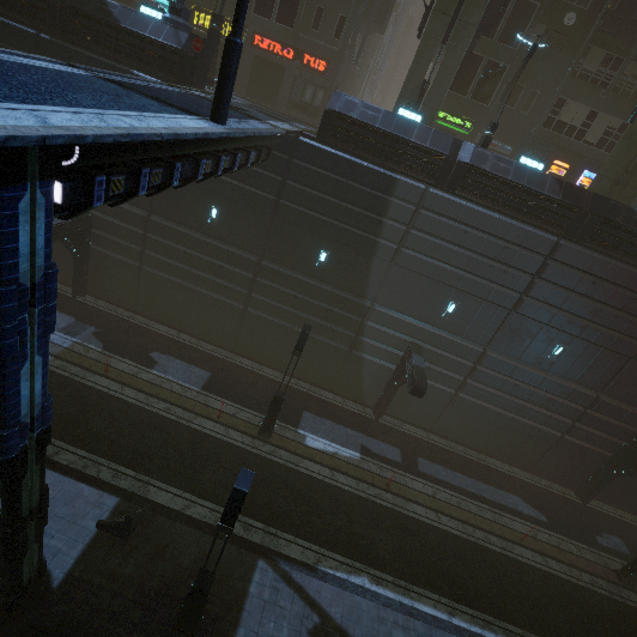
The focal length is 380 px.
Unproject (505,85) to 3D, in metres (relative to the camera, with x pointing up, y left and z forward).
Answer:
(14.41, -11.54, 23.19)

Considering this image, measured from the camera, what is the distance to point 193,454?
15546 mm

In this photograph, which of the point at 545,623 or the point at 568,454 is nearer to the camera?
the point at 545,623

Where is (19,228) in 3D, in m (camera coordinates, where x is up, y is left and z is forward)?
(1.28, 4.19, 5.28)

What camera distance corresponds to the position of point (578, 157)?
23855 millimetres

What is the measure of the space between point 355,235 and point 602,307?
1147 cm

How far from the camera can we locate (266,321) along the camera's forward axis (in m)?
20.3

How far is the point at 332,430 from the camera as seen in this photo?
19.4 meters

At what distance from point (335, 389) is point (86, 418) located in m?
12.1

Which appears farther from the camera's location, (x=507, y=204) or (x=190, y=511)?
(x=507, y=204)

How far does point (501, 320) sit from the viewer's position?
1838 cm

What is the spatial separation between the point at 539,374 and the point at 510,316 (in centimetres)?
344

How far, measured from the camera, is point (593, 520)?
2053 centimetres

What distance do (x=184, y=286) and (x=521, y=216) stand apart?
54.1ft

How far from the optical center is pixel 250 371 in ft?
68.6

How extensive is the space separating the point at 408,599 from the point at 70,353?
1712 centimetres

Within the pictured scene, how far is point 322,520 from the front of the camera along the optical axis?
49.7ft

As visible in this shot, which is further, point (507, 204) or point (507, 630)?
point (507, 204)

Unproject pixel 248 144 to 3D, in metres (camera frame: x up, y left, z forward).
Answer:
(5.76, 2.31, 12.37)

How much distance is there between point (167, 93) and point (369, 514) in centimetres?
1698

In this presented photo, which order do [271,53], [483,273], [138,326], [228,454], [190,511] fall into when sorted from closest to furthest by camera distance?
[190,511] < [228,454] < [483,273] < [138,326] < [271,53]

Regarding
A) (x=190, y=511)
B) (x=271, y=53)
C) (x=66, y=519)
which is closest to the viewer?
(x=66, y=519)

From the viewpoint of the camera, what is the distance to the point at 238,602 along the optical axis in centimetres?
1193
